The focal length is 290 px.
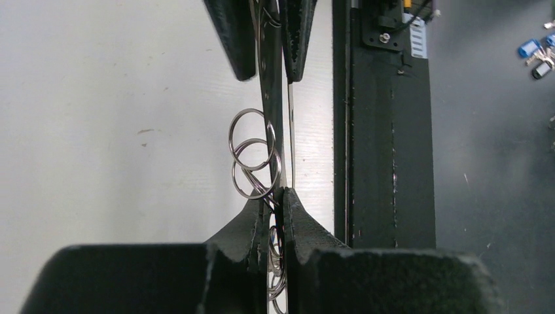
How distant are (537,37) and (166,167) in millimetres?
665

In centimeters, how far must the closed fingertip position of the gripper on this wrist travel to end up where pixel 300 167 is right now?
21.6

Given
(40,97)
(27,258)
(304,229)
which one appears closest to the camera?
(304,229)

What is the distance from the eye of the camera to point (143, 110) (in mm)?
326

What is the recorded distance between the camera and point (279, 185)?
0.131m

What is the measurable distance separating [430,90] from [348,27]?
6.27 inches

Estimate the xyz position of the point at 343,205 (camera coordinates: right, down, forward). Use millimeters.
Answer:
(82, 60, 374)

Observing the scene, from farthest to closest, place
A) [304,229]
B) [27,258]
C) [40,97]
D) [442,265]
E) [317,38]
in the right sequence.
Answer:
1. [317,38]
2. [40,97]
3. [27,258]
4. [304,229]
5. [442,265]

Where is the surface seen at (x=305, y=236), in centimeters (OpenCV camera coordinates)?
(0.7, 2.3, 8.3)

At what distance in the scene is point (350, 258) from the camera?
3.3 cm

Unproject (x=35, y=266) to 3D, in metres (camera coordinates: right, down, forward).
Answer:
(-0.246, 0.107, 0.281)

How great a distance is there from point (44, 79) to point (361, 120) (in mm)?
383

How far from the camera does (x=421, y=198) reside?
40.2 cm

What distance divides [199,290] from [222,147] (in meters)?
0.319

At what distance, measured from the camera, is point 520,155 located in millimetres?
461

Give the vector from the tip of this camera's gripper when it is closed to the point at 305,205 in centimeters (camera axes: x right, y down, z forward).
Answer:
(3.3, 3.9, 21.0)

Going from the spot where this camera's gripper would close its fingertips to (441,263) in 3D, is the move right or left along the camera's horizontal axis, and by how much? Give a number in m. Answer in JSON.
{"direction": "right", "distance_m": 0.020}

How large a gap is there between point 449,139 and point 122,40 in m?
0.467

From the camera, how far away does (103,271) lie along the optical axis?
0.032 m

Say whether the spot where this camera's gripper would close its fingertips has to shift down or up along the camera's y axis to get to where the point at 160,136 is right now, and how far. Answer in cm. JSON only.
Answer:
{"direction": "up", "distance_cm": 4.5}

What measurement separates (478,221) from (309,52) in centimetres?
35.2

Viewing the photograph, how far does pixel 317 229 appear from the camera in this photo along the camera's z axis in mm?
90

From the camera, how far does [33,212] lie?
0.286 metres

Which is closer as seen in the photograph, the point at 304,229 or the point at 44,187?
the point at 304,229

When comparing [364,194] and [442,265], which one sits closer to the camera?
[442,265]

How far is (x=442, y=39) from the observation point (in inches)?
17.88

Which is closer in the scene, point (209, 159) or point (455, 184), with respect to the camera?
point (209, 159)
